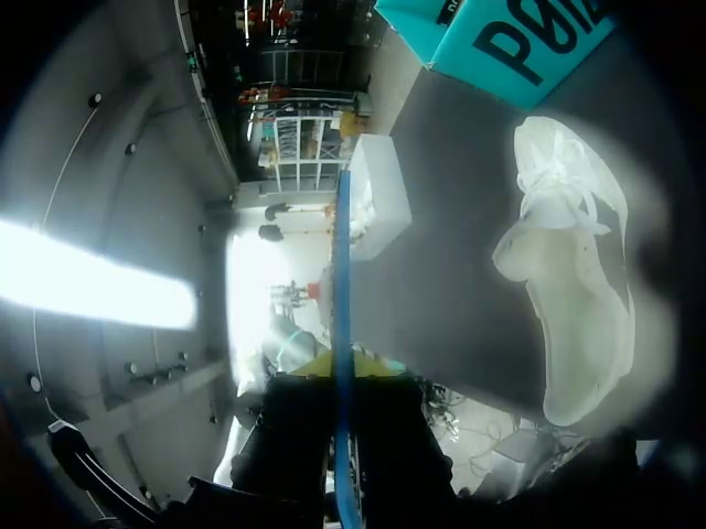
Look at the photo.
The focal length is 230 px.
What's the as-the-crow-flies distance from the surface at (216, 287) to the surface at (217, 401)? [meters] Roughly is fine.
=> 2.55
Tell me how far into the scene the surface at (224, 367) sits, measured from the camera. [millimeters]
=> 4128
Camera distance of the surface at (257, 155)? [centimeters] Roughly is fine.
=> 499
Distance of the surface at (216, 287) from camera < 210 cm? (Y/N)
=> N
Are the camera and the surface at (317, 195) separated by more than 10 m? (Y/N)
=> N
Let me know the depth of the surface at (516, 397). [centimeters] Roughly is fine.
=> 23
